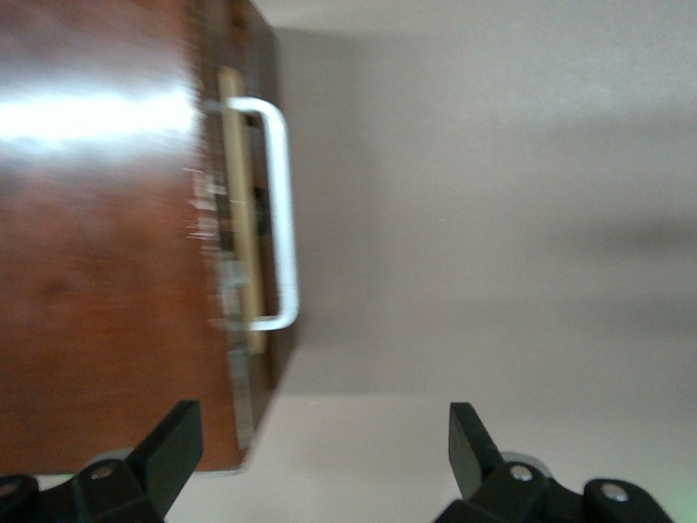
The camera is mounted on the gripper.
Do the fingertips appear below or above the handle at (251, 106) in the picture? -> below
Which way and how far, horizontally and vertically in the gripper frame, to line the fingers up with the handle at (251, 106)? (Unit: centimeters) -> 5.8 cm left, 15.9 cm up
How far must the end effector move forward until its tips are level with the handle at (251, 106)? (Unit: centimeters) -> 13.5 cm
